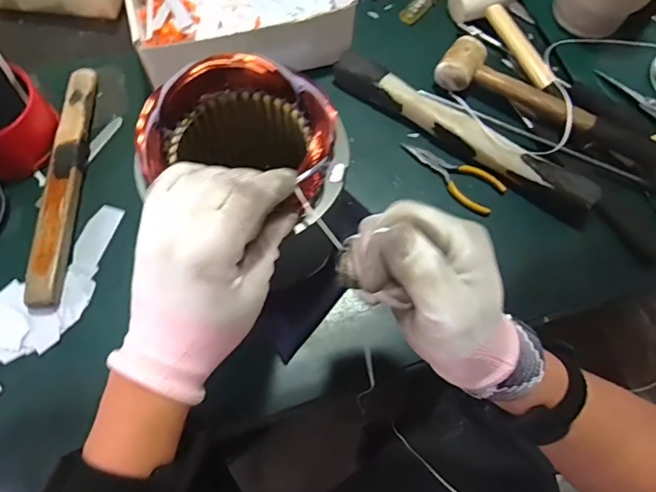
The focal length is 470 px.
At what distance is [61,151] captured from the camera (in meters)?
0.48

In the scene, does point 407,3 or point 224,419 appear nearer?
point 224,419

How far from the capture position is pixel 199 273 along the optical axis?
0.25m

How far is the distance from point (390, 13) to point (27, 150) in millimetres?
467

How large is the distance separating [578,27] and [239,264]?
577 mm

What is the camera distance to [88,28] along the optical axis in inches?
23.69

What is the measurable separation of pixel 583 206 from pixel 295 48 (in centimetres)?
36.4

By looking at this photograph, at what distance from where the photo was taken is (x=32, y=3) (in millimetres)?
596

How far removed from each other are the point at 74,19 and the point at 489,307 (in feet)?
2.08

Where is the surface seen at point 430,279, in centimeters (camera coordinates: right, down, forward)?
(5.2, 1.7, 23.8)

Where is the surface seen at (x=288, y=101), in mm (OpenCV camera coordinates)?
(-30, -113, 362)

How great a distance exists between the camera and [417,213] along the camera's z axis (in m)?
0.24

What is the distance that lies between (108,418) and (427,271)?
8.12 inches

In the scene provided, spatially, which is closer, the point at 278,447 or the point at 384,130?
the point at 384,130

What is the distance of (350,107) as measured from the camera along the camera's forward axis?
0.55 m

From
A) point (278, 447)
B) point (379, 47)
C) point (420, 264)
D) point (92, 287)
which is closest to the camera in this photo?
point (420, 264)

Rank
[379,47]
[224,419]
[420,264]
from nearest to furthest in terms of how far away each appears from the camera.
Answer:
[420,264] → [224,419] → [379,47]

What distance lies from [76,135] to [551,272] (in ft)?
1.77

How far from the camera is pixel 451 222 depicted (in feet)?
0.81

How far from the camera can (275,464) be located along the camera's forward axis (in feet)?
3.61

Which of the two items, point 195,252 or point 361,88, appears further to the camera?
point 361,88

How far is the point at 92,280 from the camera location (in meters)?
0.46

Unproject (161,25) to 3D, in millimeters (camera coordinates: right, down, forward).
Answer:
(-189, -250, 529)
